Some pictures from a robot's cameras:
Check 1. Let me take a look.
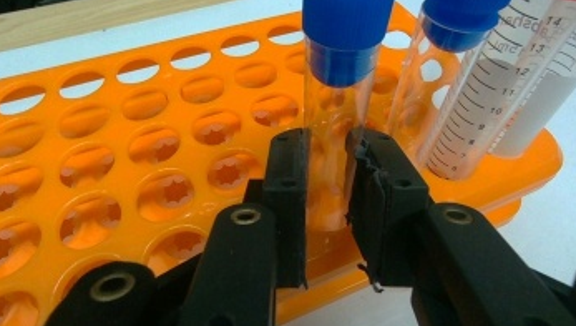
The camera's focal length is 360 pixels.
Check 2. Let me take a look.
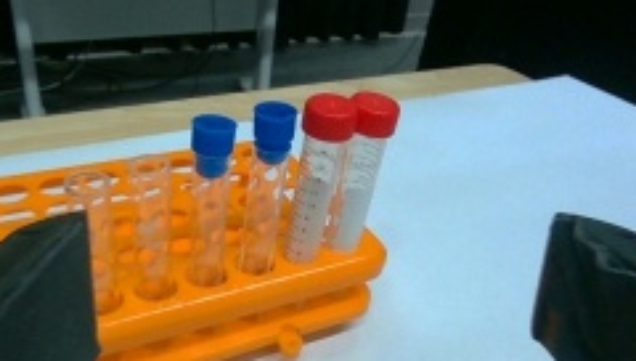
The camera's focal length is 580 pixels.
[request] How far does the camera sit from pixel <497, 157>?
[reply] The camera is 48.7 cm from pixel <497, 157>.
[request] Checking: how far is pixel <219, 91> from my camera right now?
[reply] The depth is 203.7 cm.
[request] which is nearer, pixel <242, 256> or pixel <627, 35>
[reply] Pixel <242, 256> is nearer the lens.
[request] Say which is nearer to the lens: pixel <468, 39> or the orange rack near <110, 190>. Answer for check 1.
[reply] That's pixel <468, 39>.
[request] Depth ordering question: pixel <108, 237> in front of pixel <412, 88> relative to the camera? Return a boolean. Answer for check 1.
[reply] false
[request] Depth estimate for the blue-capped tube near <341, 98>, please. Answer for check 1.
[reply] Approximately 6.3 cm.
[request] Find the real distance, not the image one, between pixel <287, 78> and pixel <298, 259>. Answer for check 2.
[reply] Best guess: 201.5 cm.
